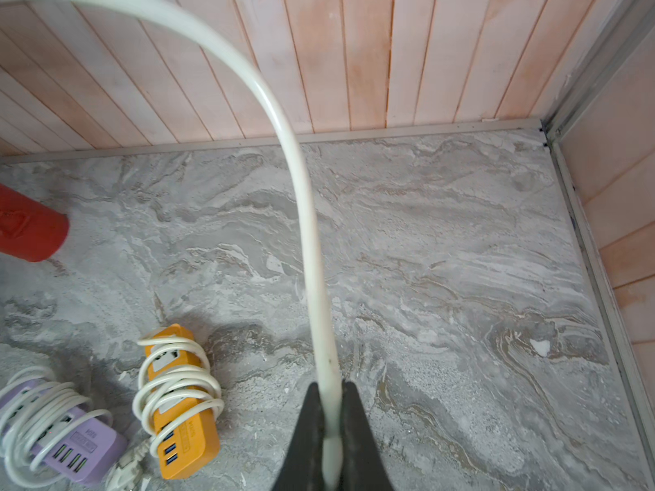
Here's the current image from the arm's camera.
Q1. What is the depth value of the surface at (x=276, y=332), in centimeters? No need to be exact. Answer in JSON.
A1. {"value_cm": 39}

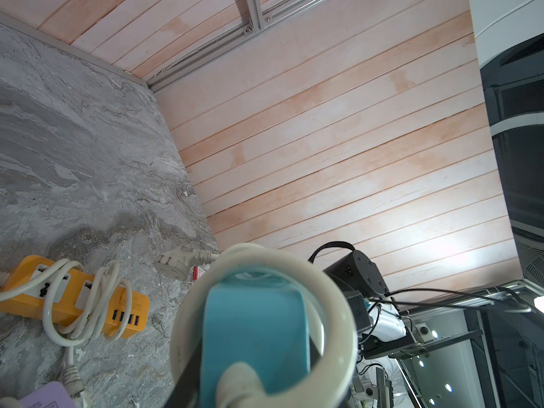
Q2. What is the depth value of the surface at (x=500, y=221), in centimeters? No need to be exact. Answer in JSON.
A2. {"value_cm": 78}

